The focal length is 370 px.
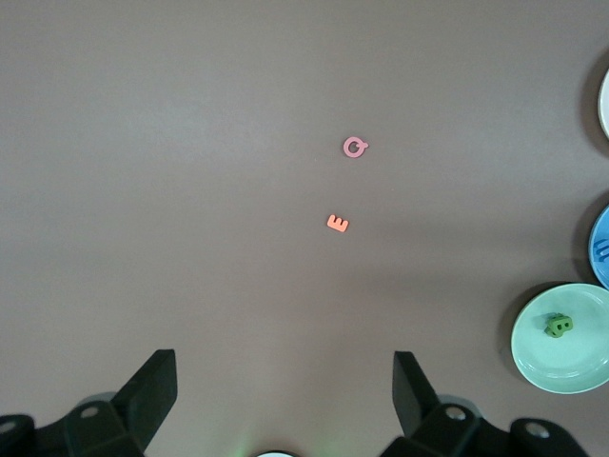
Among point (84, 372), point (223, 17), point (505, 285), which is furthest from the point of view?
point (84, 372)

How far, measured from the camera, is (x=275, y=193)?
620mm

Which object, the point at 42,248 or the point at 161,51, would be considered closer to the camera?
the point at 161,51

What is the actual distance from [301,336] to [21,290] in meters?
0.517

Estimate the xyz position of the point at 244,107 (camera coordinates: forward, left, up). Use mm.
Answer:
(598, 103, 204)

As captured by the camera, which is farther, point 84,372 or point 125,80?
point 84,372

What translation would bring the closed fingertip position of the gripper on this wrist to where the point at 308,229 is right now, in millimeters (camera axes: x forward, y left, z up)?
(463, -12, 67)

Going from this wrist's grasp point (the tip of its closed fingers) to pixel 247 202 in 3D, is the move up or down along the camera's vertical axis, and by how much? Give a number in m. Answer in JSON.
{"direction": "up", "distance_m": 0.113}

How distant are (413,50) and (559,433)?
0.595 m

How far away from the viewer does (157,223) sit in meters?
0.636

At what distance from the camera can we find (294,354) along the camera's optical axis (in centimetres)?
66.6

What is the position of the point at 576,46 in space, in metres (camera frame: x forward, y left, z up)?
(0.564, -0.413, 0.287)

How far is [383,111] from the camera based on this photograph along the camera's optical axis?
1.938 ft

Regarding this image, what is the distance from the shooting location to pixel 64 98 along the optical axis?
607 mm

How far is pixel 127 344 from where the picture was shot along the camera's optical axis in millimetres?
676

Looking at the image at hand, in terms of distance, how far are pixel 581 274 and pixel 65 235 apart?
0.897m

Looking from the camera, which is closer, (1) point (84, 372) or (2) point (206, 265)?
(2) point (206, 265)

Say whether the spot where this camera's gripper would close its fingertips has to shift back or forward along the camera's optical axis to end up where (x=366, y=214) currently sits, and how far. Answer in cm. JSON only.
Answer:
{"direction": "forward", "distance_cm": 45.5}

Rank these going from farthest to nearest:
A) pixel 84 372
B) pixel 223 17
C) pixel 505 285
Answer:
1. pixel 84 372
2. pixel 505 285
3. pixel 223 17

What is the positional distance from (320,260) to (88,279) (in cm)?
41.7

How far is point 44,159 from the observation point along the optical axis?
0.625 m

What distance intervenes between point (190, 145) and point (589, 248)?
2.206 feet

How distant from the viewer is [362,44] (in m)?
0.575

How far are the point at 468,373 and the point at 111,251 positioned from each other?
67.2 cm

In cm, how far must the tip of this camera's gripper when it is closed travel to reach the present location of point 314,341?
51.4

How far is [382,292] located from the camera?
2.101ft

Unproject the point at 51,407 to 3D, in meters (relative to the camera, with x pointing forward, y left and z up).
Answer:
(0.704, 0.492, -0.336)
